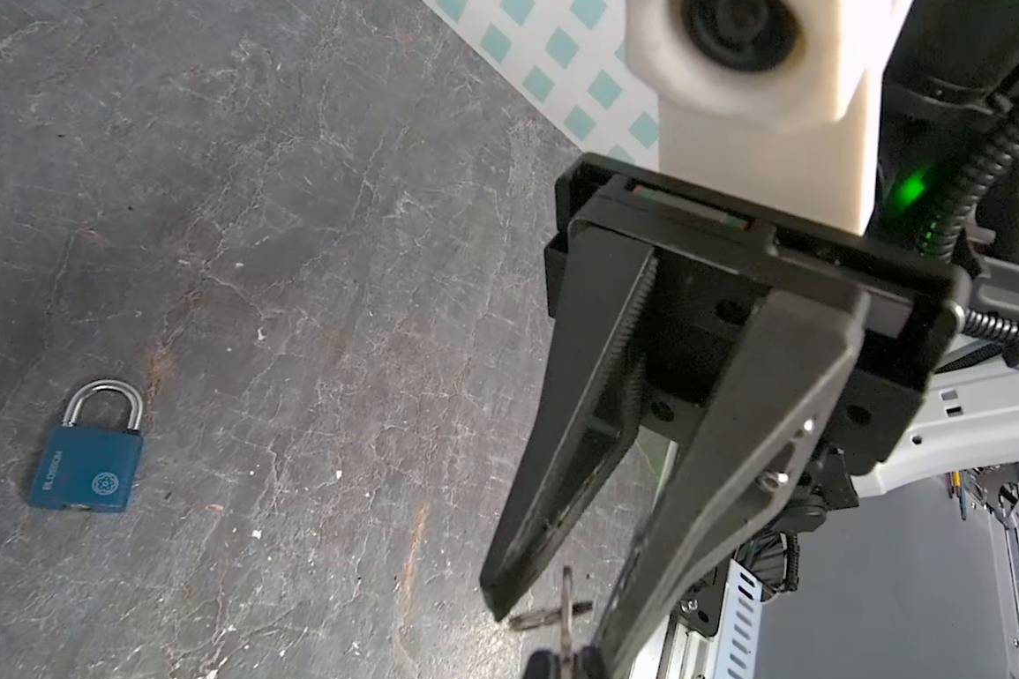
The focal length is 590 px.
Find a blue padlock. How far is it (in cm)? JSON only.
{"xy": [87, 467], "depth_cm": 28.2}
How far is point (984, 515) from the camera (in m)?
0.775
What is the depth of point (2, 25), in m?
0.358
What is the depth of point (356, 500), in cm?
35.7
